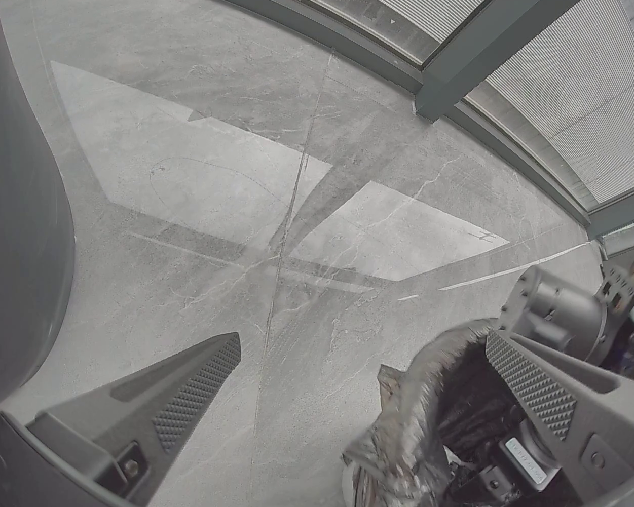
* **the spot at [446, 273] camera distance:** 18.7 inches
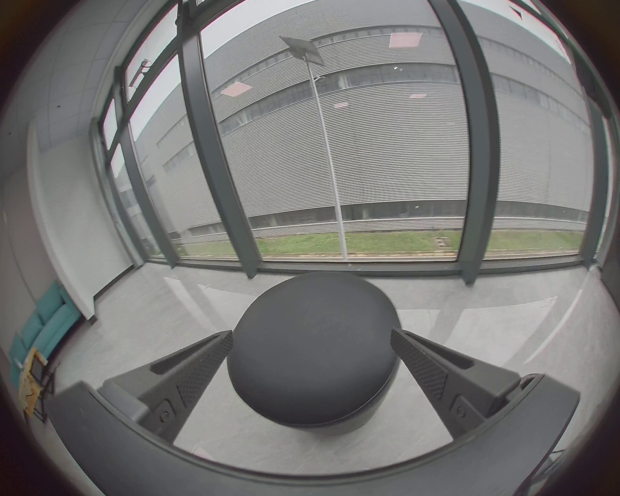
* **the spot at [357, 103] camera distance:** 22.8 inches
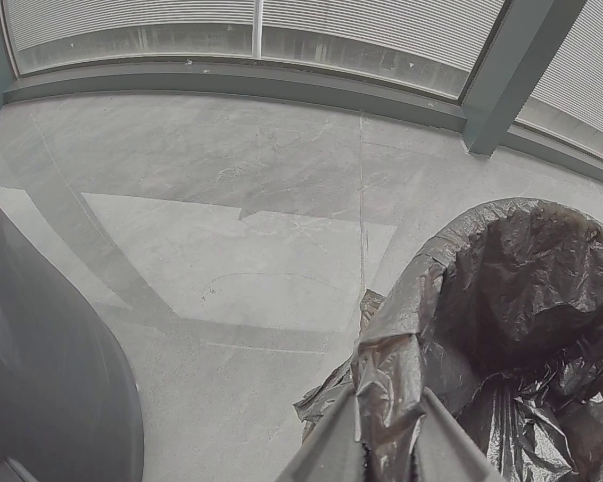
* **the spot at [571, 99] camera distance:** 18.4 inches
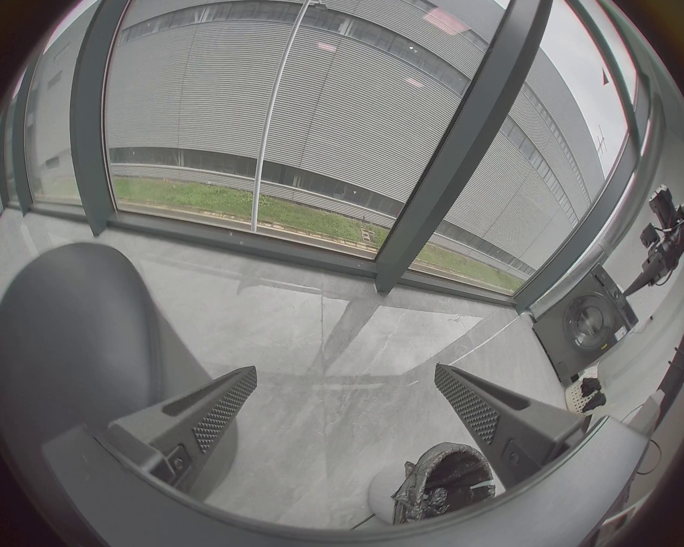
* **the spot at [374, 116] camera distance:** 19.4 inches
